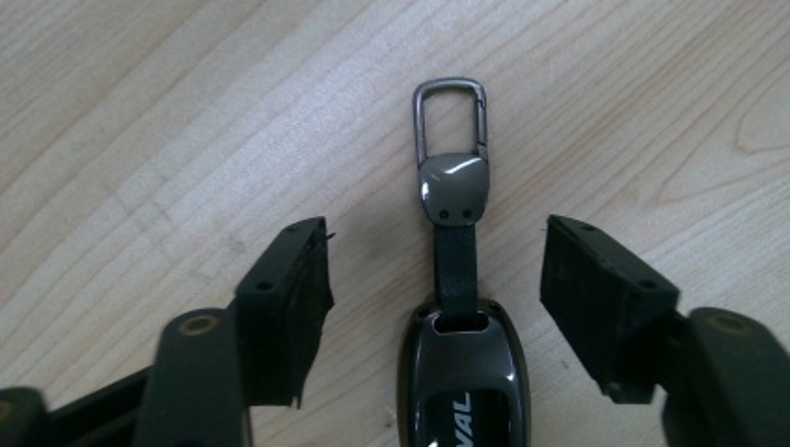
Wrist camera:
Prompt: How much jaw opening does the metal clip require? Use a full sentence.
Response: The metal clip measures 2.1 centimeters across.

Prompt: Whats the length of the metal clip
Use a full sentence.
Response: A ruler laid along the metal clip would read about 4.3 centimeters.

